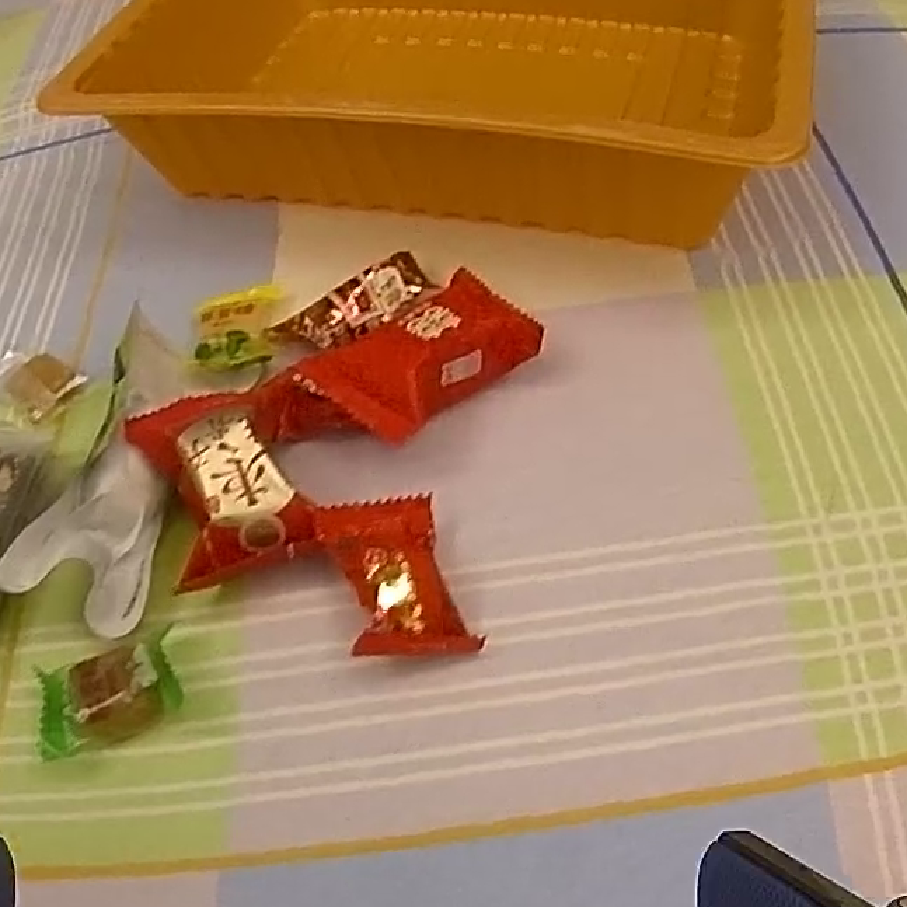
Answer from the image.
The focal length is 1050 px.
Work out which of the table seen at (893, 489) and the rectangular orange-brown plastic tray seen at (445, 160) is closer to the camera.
the table
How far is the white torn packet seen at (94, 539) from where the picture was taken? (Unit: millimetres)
285 millimetres
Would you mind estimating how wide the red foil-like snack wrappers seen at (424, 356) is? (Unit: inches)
1.2 inches
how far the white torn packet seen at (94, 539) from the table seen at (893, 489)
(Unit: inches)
9.0 inches
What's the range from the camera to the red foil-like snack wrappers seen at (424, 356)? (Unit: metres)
0.295 metres
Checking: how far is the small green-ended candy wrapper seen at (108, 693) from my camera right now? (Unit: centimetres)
26.8 centimetres
